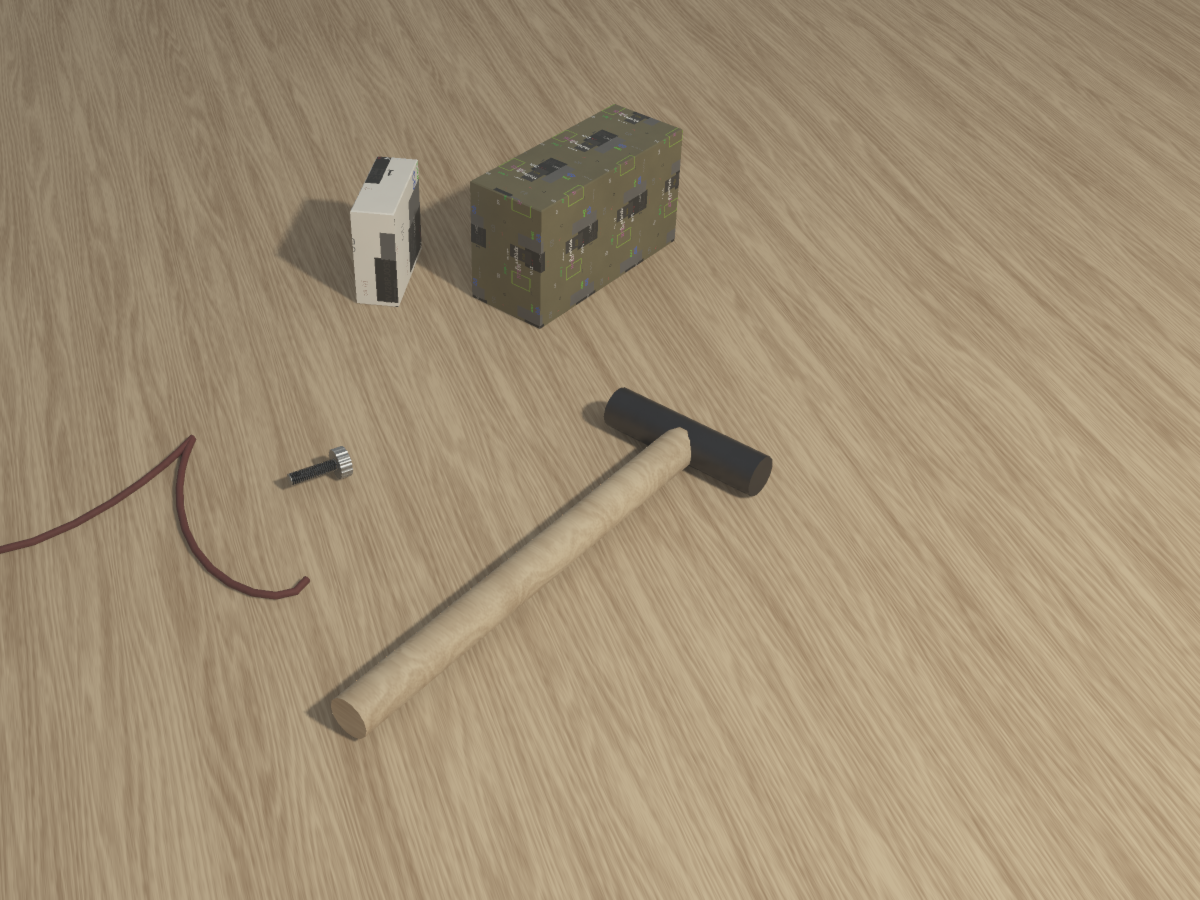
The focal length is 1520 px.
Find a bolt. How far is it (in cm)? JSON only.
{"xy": [334, 465], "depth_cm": 91.9}
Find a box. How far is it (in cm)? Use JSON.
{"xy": [574, 213], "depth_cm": 103.5}
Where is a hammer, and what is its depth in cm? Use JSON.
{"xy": [553, 551], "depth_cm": 84.7}
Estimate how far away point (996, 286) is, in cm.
112.8
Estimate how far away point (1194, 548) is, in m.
0.90
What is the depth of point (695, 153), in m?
1.28
